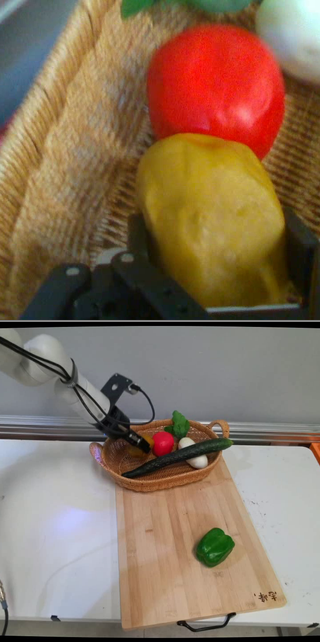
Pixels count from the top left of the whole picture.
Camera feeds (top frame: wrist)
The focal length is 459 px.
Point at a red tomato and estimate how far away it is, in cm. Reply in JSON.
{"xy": [215, 81], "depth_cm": 22.1}
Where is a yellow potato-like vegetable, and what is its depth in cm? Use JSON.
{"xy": [213, 215], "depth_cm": 15.6}
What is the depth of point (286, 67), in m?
0.27
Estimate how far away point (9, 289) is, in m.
0.21
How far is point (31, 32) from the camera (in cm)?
54.3
